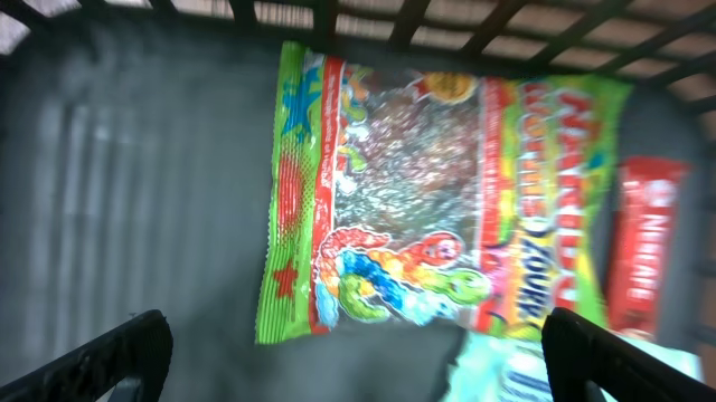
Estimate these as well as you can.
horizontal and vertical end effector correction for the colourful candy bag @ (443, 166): 39 mm to the right; 14 mm up.
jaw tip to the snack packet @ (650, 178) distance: 190 mm.
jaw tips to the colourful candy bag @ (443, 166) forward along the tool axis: 85 mm.
